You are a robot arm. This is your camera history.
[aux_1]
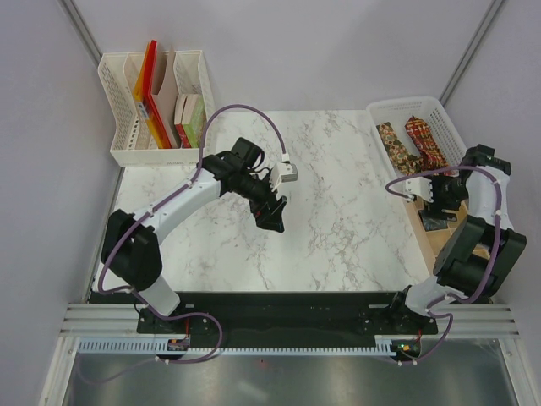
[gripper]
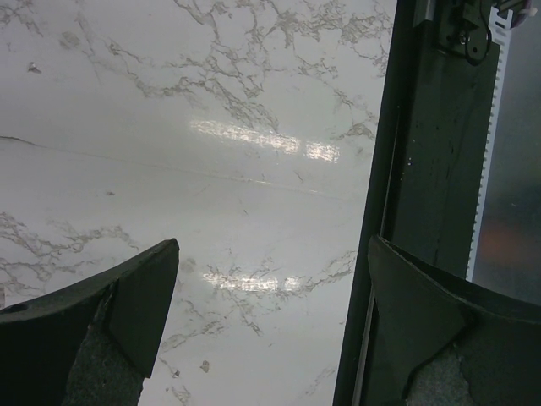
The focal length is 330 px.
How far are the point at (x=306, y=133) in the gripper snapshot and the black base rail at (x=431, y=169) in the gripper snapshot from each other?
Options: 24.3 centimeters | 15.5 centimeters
15.5 centimeters
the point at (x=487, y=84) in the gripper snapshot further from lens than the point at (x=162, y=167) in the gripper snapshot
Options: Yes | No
Yes
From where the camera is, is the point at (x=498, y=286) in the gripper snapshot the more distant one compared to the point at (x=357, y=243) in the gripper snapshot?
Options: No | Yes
Yes
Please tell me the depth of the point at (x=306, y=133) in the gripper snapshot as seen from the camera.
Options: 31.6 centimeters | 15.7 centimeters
31.6 centimeters
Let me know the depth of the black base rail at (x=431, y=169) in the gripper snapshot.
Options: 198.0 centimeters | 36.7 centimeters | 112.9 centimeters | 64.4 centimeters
36.7 centimeters
